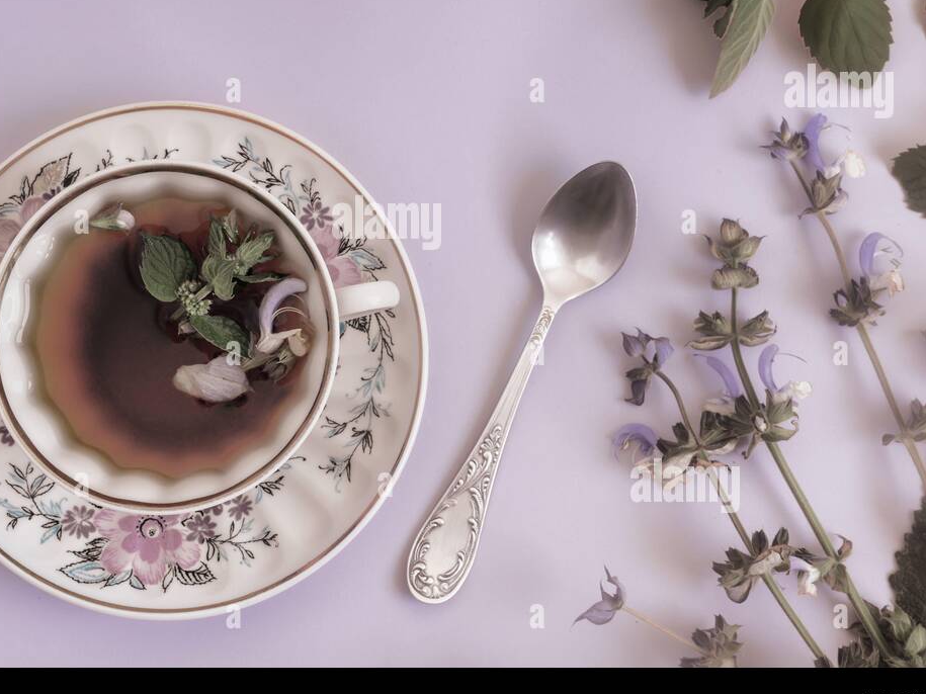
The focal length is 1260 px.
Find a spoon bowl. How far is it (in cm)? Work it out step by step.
Location: (585, 232)
Opposite edges: (549, 304), (618, 164)
Span in the image = sqrt((618 - 549)**2 + (304 - 164)**2) = 156 px
True span ~ 4.6 cm
Depth = focal length * true span / span in the image = 1260 * 4.6 / 156 = 37.2 cm
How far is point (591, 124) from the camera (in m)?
0.39
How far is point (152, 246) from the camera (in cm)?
33.8
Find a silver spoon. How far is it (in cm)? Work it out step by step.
Location: (563, 273)
Opposite edges: (425, 600), (614, 163)
Span in the image = sqrt((614 - 425)**2 + (600 - 163)**2) = 476 px
True span ~ 14.1 cm
Depth = focal length * true span / span in the image = 1260 * 14.1 / 476 = 37.3 cm
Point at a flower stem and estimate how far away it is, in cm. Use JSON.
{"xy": [900, 418], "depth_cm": 38.0}
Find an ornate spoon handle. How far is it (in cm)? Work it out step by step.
Location: (469, 493)
Opposite edges: (421, 600), (550, 309)
Span in the image = sqrt((550 - 421)**2 + (600 - 309)**2) = 318 px
True span ~ 9.4 cm
Depth = focal length * true span / span in the image = 1260 * 9.4 / 318 = 37.2 cm
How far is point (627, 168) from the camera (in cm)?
38.5
